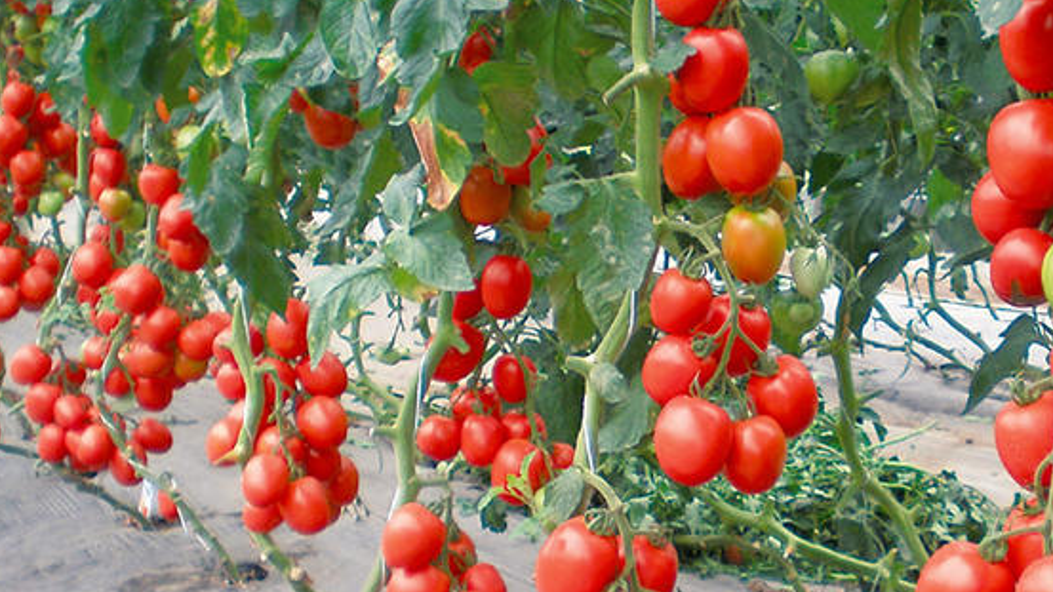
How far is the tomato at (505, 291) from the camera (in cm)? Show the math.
Edge pixels: (505, 254), (505, 320)
Actual span ≈ 5.5 cm
Span in pixels = 320 - 254 = 66 px
Focal length ≈ 1030 px
Distance = focal length * actual span / span in pixels = 1030 * 5.5 / 66 = 85.8 cm
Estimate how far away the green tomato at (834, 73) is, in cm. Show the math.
Edge pixels: (803, 71), (859, 71)
Actual span ≈ 6.2 cm
Span in pixels = 859 - 803 = 56 px
Distance = focal length * actual span / span in pixels = 1030 * 6.2 / 56 = 114.0 cm
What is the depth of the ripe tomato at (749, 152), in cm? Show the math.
Edge pixels: (744, 105), (744, 198)
Actual span ≈ 6.1 cm
Span in pixels = 198 - 105 = 93 px
Distance = focal length * actual span / span in pixels = 1030 * 6.1 / 93 = 67.6 cm
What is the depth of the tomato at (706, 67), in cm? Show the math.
Edge pixels: (708, 27), (708, 114)
Actual span ≈ 5.8 cm
Span in pixels = 114 - 27 = 87 px
Distance = focal length * actual span / span in pixels = 1030 * 5.8 / 87 = 68.7 cm
